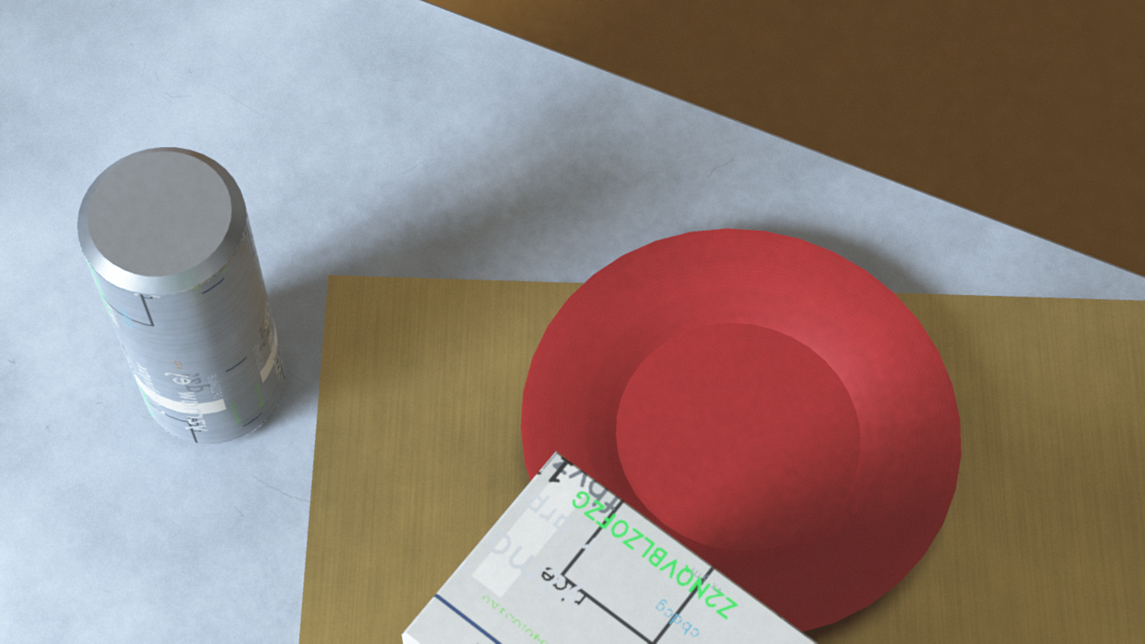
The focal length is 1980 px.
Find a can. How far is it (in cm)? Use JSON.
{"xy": [185, 292], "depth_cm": 61.7}
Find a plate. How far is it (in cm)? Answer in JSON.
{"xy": [755, 413], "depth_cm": 74.1}
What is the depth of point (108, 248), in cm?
61.7
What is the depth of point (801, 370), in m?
0.75
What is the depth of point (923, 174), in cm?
161.5
